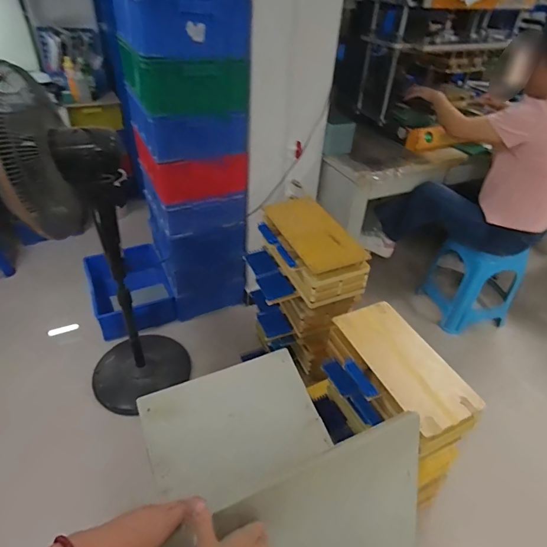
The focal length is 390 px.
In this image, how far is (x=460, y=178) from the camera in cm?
172.2

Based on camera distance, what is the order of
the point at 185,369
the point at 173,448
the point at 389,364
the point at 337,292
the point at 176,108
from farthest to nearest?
the point at 185,369, the point at 176,108, the point at 337,292, the point at 389,364, the point at 173,448

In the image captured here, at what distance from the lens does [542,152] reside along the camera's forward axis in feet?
4.669

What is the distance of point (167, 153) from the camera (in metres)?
1.361

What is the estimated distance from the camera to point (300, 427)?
97.2cm

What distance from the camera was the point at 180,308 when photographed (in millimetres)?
1785

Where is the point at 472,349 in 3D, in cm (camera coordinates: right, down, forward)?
(102.8, 39.2, 199.0)

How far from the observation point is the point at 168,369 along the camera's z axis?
160.5 centimetres

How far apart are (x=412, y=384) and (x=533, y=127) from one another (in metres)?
1.080

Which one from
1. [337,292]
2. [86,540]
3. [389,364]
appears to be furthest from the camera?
[337,292]

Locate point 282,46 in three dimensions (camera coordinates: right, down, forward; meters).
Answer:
(0.031, -0.771, 1.309)

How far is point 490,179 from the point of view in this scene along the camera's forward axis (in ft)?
5.085

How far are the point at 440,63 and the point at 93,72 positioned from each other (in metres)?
1.992

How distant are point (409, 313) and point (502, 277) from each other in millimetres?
607

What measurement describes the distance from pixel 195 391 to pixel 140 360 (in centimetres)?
65.1

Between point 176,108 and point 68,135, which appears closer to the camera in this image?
point 68,135

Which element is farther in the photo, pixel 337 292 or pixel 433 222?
pixel 433 222

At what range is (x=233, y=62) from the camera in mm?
1283

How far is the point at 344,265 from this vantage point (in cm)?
112.2

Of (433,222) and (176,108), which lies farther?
(433,222)

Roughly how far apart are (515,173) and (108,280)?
1.808m

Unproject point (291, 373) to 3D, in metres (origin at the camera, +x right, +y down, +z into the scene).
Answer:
(0.048, 0.268, 1.037)

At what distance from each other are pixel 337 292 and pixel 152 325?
944 mm
